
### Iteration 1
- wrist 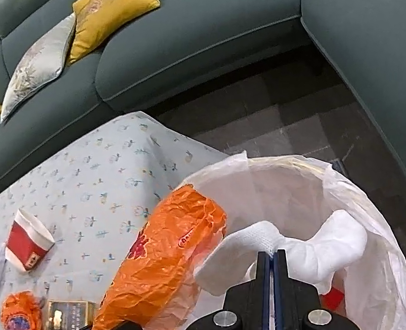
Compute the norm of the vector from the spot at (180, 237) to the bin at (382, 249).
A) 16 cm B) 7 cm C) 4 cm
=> A)

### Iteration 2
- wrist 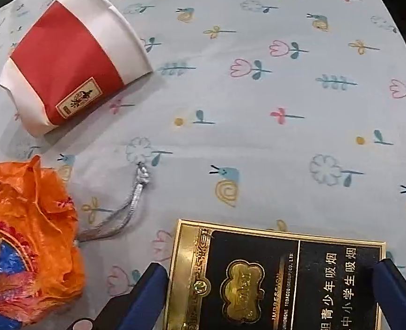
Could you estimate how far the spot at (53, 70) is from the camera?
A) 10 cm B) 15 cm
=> B)
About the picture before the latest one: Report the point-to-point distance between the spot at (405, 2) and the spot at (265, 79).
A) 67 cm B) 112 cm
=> A)
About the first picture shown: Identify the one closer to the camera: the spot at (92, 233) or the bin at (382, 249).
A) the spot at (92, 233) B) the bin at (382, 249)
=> B)
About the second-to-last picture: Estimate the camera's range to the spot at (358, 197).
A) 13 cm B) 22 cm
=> B)
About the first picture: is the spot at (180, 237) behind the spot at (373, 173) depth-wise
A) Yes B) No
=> B)
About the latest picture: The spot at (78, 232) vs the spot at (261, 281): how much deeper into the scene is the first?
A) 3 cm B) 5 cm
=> A)
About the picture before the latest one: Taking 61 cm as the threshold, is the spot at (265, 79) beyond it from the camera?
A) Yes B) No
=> A)
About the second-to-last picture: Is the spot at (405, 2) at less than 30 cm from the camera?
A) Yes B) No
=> B)
